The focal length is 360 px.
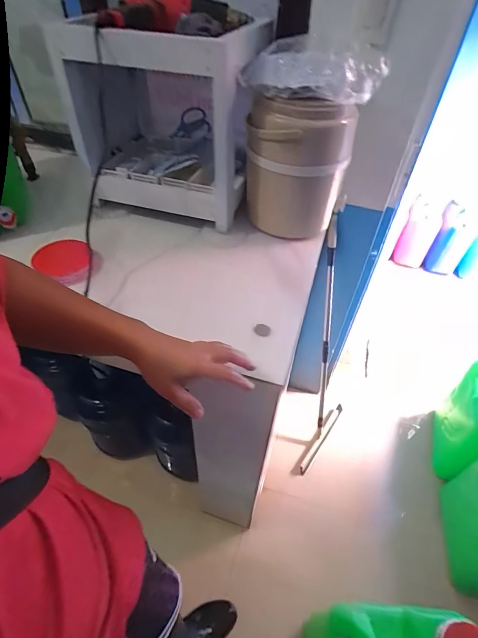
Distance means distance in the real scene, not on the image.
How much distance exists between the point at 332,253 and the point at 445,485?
906 millimetres

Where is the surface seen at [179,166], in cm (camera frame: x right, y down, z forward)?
(-14.2, -36.1, 86.2)

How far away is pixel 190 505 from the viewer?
127.9 cm

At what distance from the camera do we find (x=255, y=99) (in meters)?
0.69

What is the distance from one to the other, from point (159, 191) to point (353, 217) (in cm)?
51.8

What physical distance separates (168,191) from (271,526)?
116.4 centimetres

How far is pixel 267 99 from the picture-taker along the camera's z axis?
26.60 inches

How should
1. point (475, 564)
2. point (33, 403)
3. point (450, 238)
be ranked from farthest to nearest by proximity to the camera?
point (450, 238) > point (475, 564) > point (33, 403)

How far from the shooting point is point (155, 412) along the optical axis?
1.10m

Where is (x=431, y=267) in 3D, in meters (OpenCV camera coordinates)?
(1.309, -0.347, 2.473)

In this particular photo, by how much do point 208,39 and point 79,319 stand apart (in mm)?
520

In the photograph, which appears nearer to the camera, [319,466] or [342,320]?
[342,320]

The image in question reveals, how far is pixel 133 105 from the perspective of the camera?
36.99 inches

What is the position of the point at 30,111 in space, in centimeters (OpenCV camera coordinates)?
(-62.8, -62.6, 109.3)

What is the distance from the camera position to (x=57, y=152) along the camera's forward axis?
3.779ft

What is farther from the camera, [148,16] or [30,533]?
[148,16]

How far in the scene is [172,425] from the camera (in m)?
1.10

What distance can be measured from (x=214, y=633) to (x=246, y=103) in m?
1.34

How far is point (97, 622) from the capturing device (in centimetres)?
38.0

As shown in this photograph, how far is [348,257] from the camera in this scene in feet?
3.61

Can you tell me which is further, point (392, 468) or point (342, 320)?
point (392, 468)

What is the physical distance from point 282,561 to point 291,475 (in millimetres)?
277

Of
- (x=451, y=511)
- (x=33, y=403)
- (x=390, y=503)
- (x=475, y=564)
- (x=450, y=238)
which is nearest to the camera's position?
(x=33, y=403)
